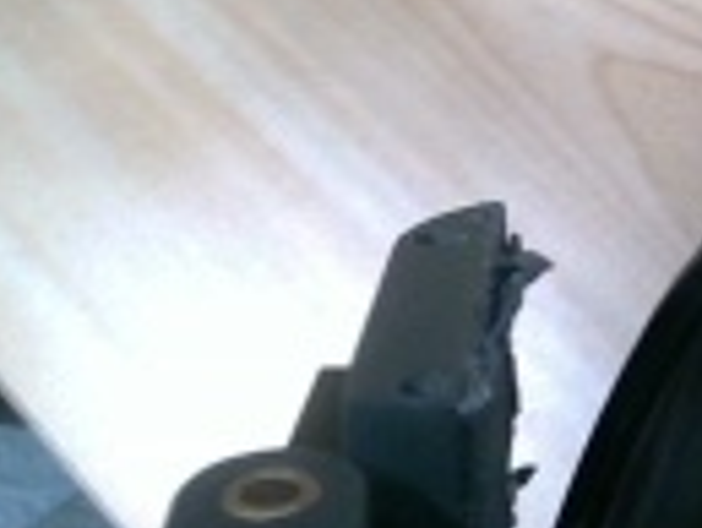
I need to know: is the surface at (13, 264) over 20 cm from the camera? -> Yes
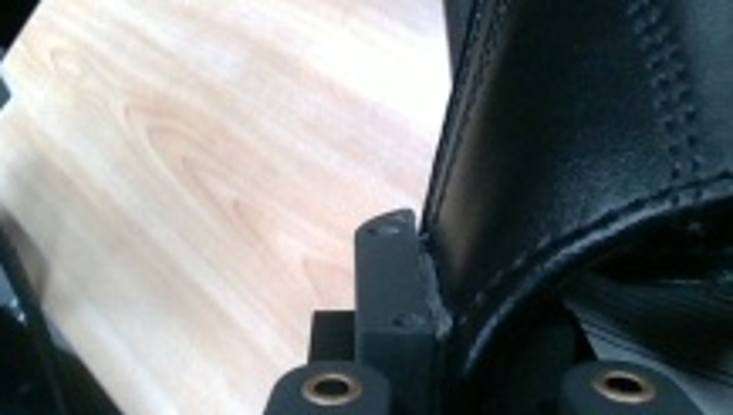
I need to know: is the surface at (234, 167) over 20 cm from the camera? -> Yes
